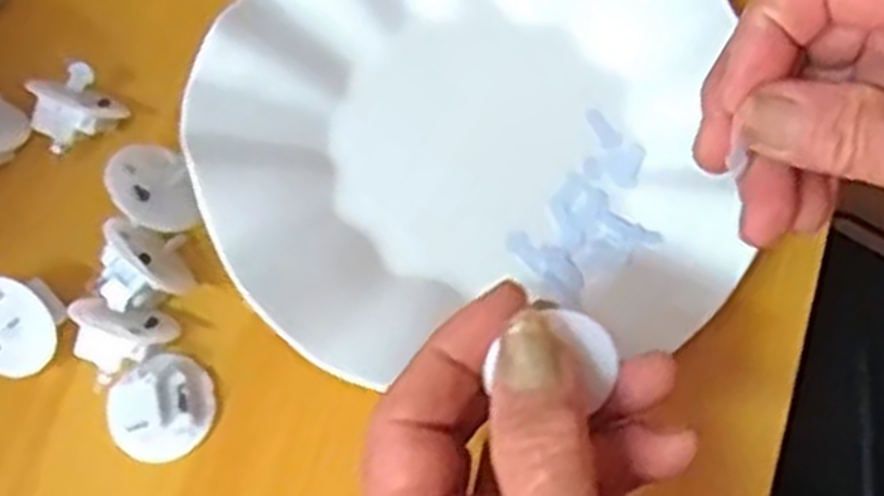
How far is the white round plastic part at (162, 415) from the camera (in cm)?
34.8
